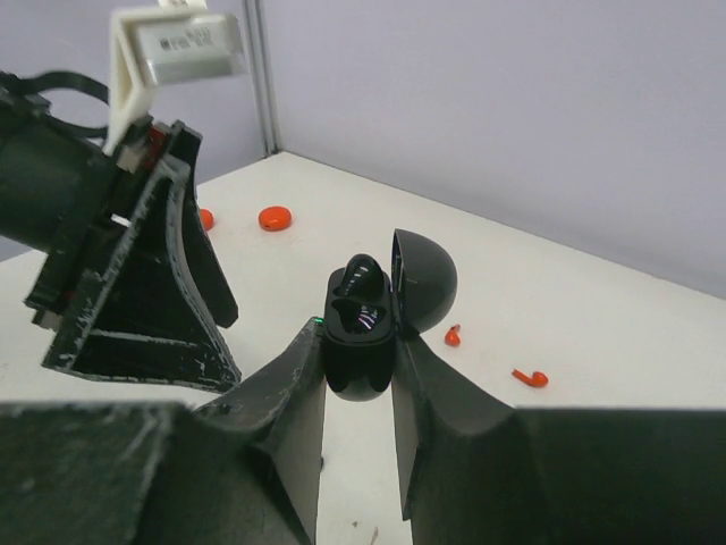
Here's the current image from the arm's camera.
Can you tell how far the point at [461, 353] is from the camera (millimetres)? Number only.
449

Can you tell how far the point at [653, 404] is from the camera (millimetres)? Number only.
395

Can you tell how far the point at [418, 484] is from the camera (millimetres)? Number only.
80

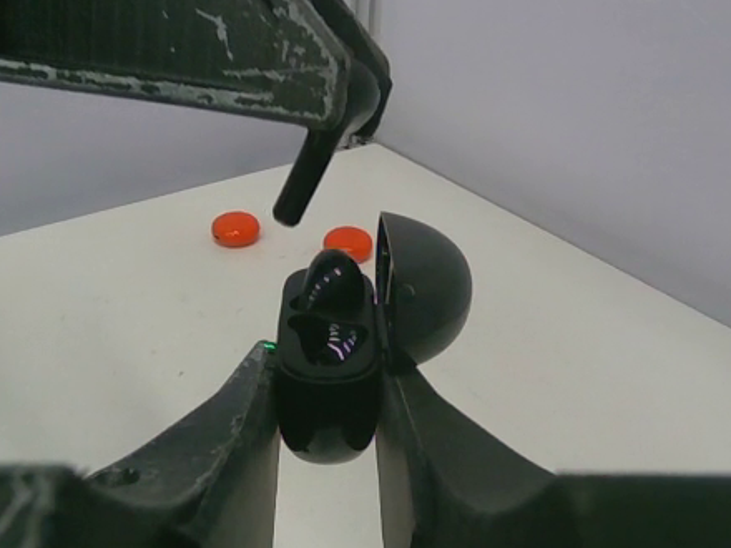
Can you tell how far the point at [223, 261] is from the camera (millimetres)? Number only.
624

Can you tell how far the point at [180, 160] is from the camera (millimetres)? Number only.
822

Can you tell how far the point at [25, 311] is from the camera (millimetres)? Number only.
537

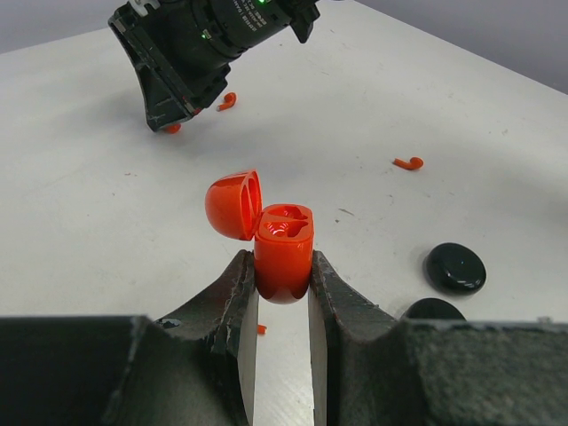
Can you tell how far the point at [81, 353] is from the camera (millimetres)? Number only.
32

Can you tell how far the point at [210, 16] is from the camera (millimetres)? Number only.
262

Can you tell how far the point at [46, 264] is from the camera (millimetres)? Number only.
271

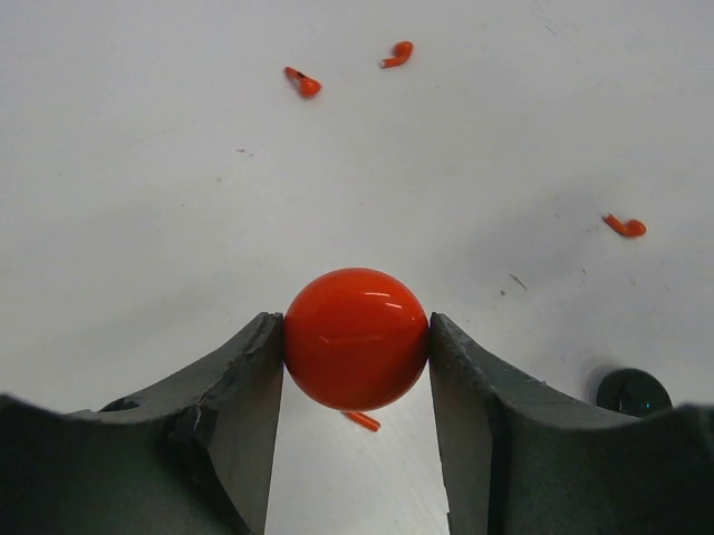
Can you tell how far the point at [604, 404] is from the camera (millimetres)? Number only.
281

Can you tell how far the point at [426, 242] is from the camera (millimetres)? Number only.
308

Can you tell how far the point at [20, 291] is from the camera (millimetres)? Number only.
247

